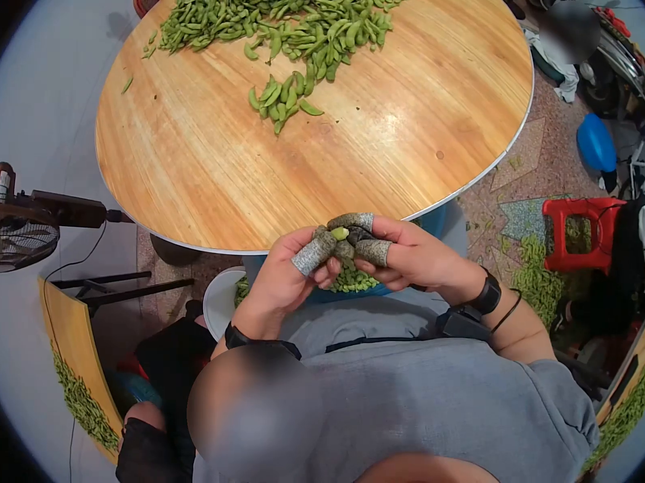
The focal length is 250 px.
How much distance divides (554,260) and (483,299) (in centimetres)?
118.9

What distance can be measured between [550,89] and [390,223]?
1948mm

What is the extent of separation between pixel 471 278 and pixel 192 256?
123.6 cm

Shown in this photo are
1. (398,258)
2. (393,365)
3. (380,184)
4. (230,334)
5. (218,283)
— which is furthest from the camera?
(218,283)

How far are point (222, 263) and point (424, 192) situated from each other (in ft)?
3.42

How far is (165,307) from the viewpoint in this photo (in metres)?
1.20

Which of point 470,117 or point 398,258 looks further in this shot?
point 470,117

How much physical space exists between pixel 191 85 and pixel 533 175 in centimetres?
152.4

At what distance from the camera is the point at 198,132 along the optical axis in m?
0.34

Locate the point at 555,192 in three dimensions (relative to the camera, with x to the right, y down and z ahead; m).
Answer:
(1.323, -0.266, 0.917)

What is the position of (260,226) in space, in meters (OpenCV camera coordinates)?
(-0.084, -0.021, 0.329)

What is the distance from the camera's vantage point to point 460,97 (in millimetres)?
293

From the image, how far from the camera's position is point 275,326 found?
28.5cm

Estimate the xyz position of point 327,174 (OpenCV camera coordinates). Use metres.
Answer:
(0.006, -0.089, 0.319)

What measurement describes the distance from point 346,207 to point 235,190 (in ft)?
0.52

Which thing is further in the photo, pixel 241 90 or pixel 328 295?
pixel 328 295

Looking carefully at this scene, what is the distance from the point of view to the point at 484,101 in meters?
0.29

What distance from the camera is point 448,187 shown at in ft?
0.98

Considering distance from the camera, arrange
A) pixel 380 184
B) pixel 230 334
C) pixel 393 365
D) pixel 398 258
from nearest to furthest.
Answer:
1. pixel 393 365
2. pixel 398 258
3. pixel 230 334
4. pixel 380 184

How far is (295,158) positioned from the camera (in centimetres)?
32.4

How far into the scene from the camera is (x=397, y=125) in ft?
1.01

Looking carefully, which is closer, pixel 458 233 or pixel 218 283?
pixel 458 233

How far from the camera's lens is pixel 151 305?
1.22m
